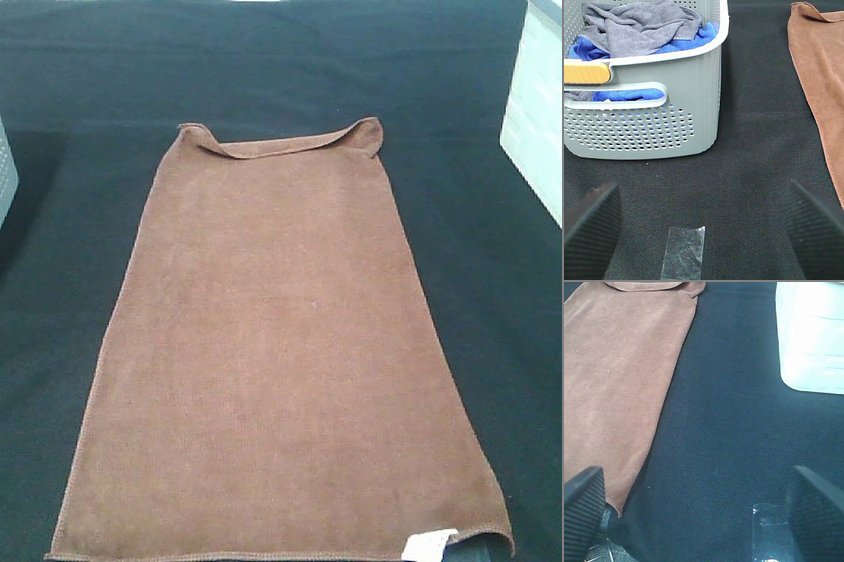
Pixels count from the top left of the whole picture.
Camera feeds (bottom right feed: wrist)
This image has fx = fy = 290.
[INFO] the towel @ (x=591, y=393) side relative to gripper (left/right): left
[INFO] gripper advance to level with the towel @ (x=591, y=393): 35.3 cm
